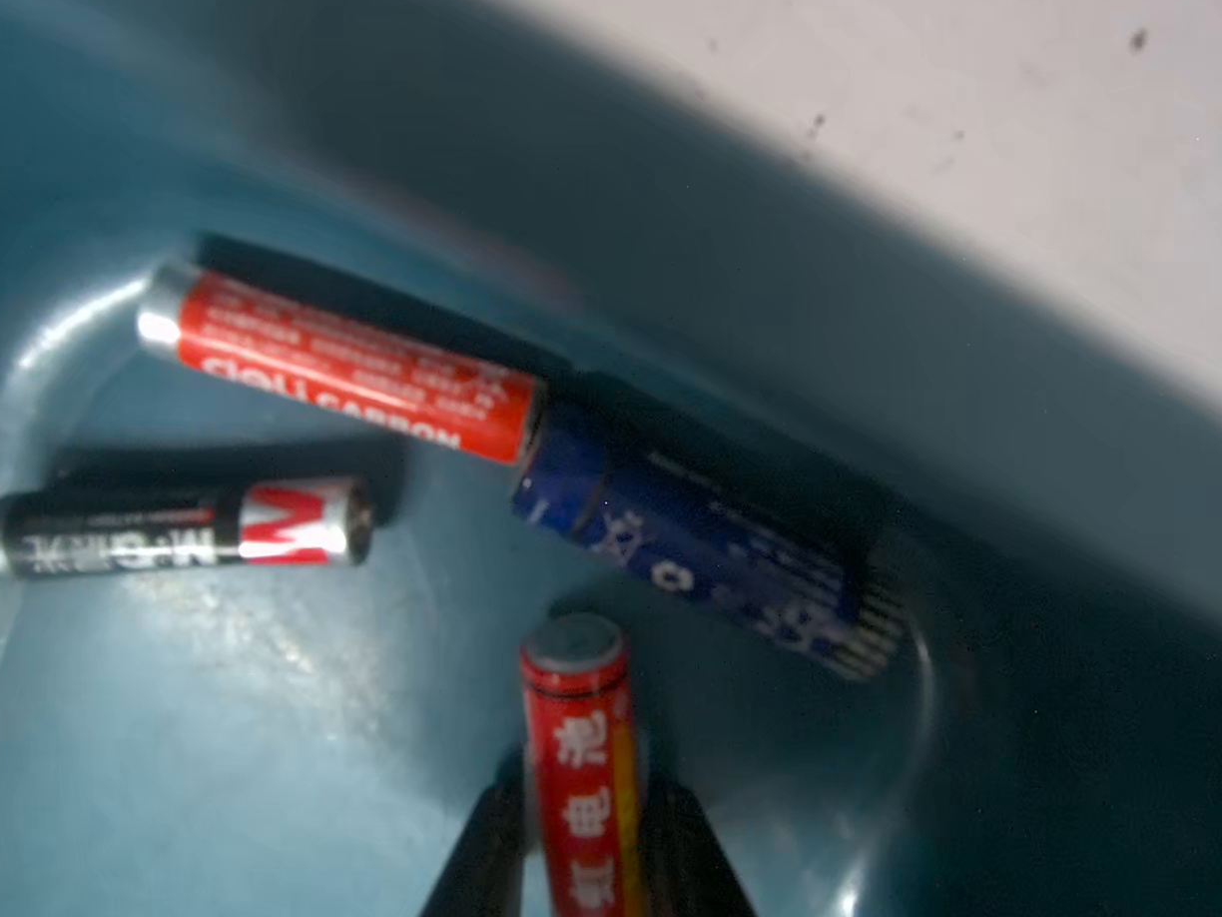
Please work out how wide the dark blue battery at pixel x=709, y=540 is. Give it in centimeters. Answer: 1.2
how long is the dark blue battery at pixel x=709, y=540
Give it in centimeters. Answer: 5.1
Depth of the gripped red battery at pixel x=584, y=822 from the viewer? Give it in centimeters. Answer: 8.2
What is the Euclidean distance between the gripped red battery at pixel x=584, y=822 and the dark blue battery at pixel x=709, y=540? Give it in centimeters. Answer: 3.6
